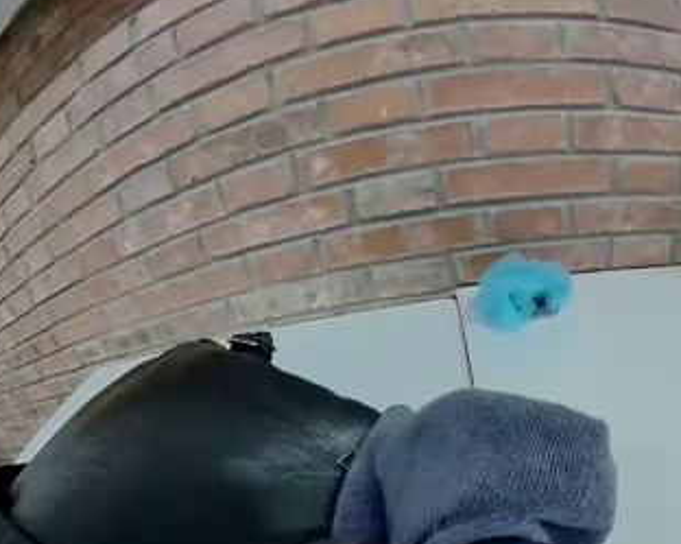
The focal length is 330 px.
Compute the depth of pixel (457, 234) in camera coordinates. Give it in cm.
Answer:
I'd say 45.3 centimeters.
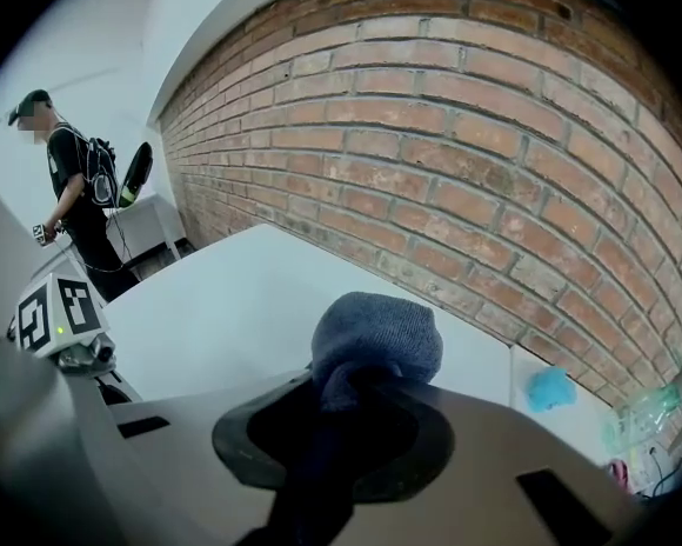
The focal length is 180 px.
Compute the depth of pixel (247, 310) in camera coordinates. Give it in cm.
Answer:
I'd say 31.1 centimeters.
